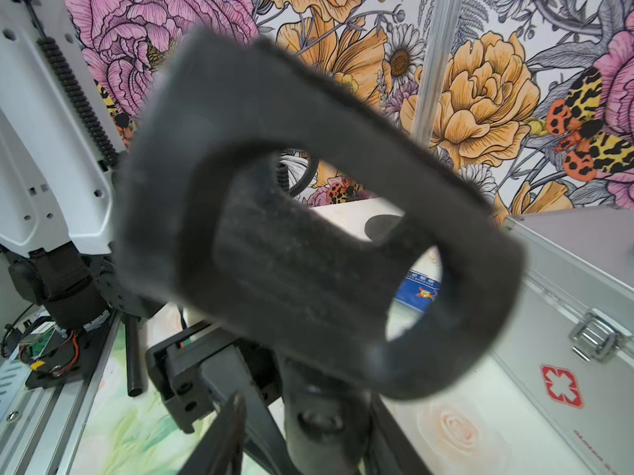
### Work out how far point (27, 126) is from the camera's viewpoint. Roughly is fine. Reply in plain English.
Point (27, 126) sits about 18 centimetres away.

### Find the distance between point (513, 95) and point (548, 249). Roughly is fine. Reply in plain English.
40 centimetres or so.

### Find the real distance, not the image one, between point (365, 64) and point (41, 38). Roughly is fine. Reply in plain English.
60 centimetres

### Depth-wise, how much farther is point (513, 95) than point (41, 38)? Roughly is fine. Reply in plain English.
Point (513, 95) is farther by 37 centimetres.

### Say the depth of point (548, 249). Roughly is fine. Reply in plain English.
Roughly 28 centimetres from the viewpoint.

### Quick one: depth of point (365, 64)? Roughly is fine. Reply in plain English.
Roughly 63 centimetres.

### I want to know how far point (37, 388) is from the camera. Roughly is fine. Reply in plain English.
It's about 29 centimetres away.

